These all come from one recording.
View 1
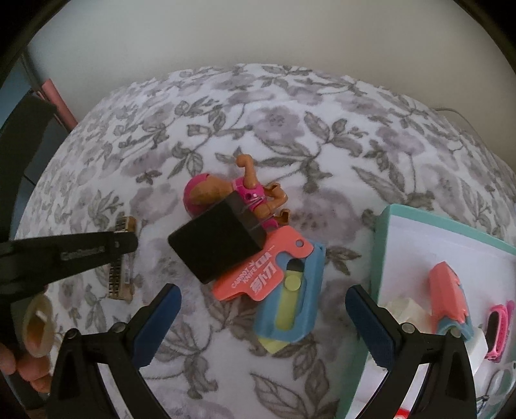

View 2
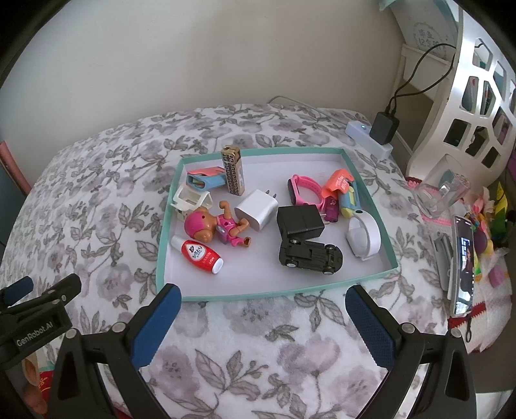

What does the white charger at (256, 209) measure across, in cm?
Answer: 4.2 cm
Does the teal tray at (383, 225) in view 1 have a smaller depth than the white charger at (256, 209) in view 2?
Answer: Yes
